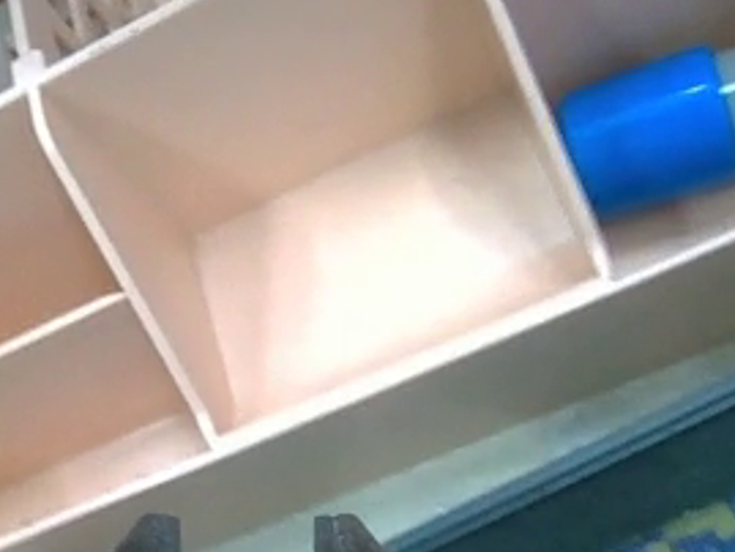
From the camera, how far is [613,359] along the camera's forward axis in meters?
0.23

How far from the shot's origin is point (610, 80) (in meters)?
0.25

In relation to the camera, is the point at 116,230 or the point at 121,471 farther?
the point at 121,471

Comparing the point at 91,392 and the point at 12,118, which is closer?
the point at 12,118

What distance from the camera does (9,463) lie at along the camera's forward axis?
0.26m

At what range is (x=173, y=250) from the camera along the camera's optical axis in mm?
249

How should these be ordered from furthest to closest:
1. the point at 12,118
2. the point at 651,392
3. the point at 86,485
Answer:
the point at 86,485
the point at 651,392
the point at 12,118

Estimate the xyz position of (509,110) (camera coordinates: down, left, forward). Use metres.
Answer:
(-0.033, -0.028, 0.253)

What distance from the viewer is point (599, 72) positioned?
0.26m

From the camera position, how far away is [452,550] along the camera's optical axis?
191mm

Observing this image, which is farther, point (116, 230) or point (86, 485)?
point (86, 485)

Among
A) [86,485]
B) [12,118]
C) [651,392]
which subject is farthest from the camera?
[86,485]

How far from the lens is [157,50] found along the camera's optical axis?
0.714 feet

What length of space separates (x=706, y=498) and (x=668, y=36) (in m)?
0.11

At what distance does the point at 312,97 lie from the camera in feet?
0.79

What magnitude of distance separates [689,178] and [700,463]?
3.02 inches

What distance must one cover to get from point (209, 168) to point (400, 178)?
0.133ft

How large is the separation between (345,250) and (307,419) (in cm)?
4.7

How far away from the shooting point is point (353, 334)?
245 mm

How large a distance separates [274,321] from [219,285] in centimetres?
1.6

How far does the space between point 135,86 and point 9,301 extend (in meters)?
0.07

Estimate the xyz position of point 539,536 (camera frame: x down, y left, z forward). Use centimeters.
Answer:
(4.1, -2.7, 18.7)

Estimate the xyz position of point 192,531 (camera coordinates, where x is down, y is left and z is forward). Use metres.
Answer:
(0.054, 0.037, 0.247)
